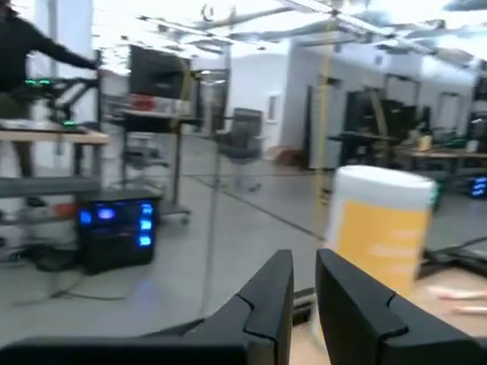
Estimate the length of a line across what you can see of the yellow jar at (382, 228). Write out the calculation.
Physical span ≈ 10.6 cm
Opposite edges: (329, 215), (426, 239)
Apparent span = √((426 − 329)² + (239 − 215)²) = 100 px
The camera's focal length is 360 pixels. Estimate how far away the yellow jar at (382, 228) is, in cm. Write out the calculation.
Distance = focal length × physical span / apparent span = 360 × 10.6 / 100 = 38.2 cm
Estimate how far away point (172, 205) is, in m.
3.451
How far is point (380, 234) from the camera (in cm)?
37.2
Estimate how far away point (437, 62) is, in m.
5.607
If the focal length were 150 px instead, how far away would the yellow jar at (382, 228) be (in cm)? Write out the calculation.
Distance = focal length × physical span / apparent span = 150 × 10.6 / 100 = 15.9 cm
